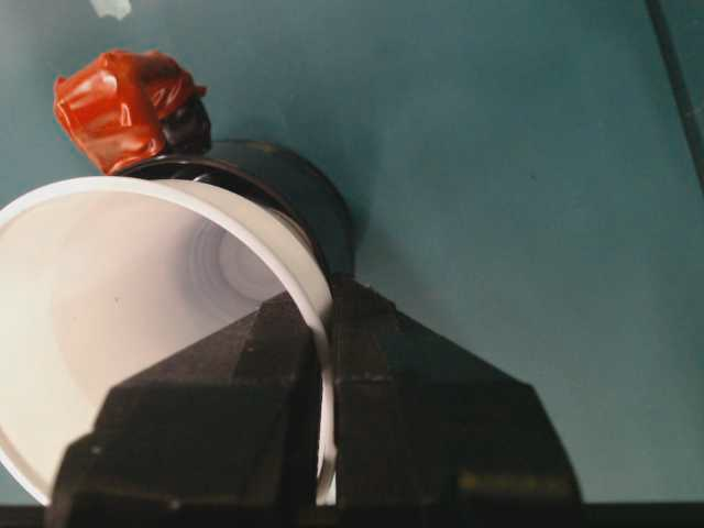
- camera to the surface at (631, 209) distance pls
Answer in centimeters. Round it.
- 22 centimeters.
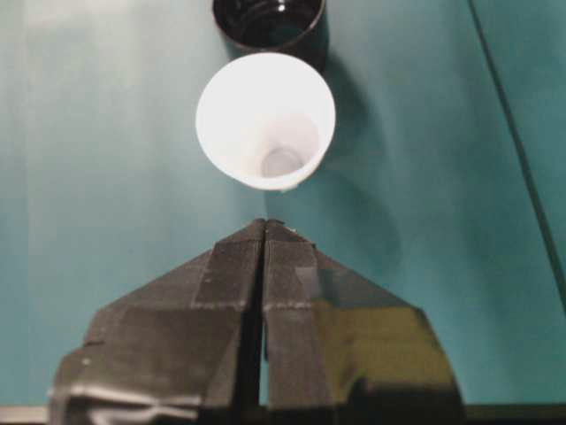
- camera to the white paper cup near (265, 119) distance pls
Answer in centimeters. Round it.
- 37 centimeters.
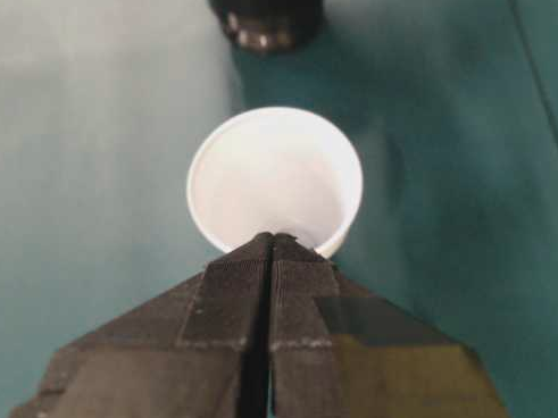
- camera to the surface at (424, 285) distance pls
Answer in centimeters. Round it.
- 36 centimeters.
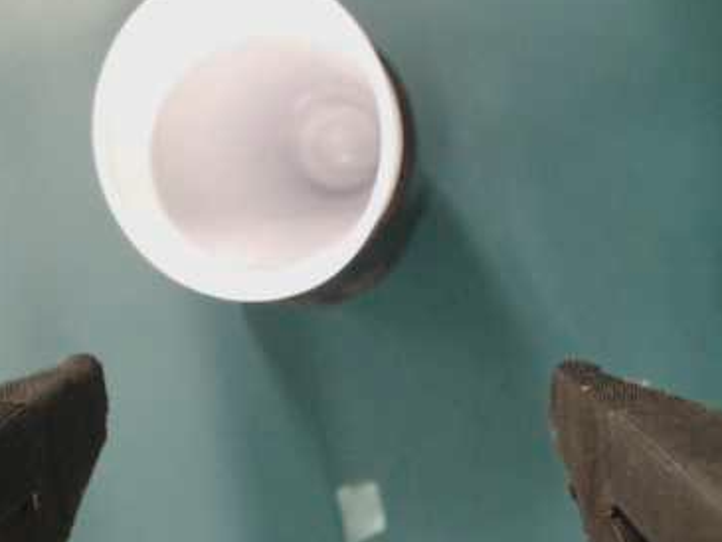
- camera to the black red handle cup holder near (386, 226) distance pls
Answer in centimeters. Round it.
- 33 centimeters.
